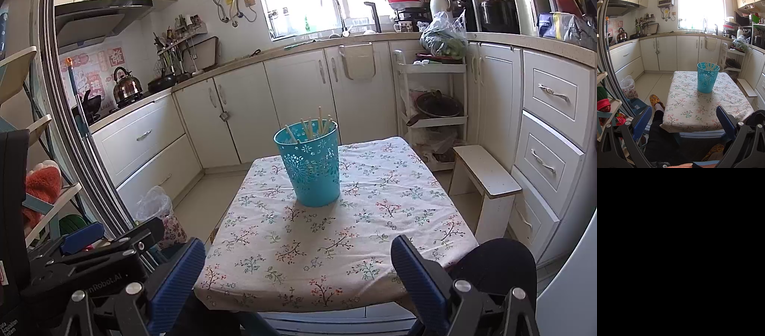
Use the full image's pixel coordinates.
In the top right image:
Is point (719, 107) more in the foreground than the teal perforated cup @ (707, 80)? Reply YES or NO.

YES.

Is point (664, 56) more in the foreground than the patterned slipper @ (656, 100)? Reply YES or NO.

NO.

Is the floral tablecloth @ (687, 103) more in the foreground than point (748, 55)? Reply YES or NO.

YES.

Is the small table @ (710, 107) more in the foreground than point (684, 76)? Reply YES or NO.

YES.

Is point (690, 146) more in the foreground than point (652, 93)? Reply YES or NO.

YES.

Depth reading at point (644, 96) (millimeters)? Roughly is fine.

1053 mm.

Tell me the distance between the teal perforated cup @ (707, 80) and point (690, 146). Use millimeters. Roughly is fine.

572 mm.

